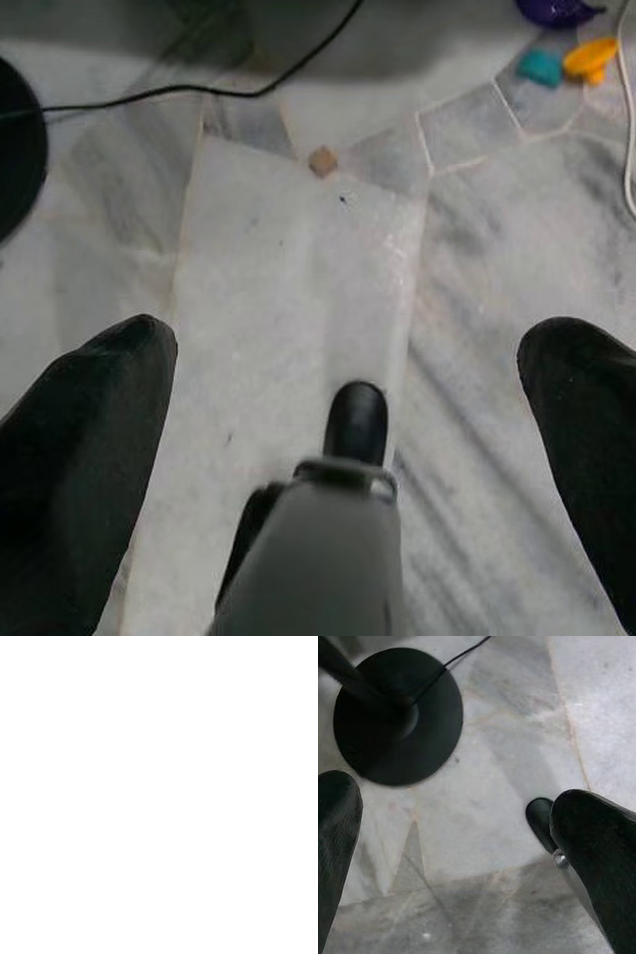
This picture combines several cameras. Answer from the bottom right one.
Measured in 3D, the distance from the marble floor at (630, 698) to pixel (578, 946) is 0.474 m.
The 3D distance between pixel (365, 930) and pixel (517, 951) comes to 0.331 m.
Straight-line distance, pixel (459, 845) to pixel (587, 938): 0.295 m.
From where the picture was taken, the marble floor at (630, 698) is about 0.620 m away.
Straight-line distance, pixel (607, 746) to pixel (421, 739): 0.357 m.
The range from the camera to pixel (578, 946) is 0.642 m.
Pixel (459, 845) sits 0.668 m from the camera.
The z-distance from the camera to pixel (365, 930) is 0.708 m.
